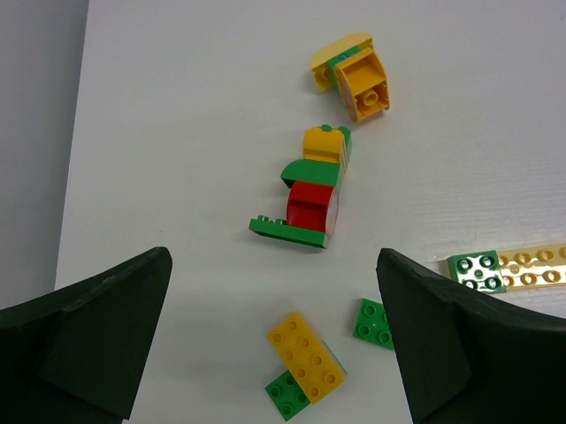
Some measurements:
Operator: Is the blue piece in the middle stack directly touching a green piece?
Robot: Yes, but it's red, not blue.
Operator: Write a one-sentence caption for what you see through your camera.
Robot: Colourful plastic bricks lie scattered and stacked on a pale surface between two dark gripper fingers.
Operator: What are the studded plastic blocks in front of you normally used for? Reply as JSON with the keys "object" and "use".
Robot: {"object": "studded plastic blocks", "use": "clicking together to build toy models"}
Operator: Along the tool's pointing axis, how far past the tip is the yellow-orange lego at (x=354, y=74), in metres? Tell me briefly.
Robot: About 0.200 m.
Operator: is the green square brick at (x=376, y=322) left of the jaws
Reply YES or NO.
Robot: NO.
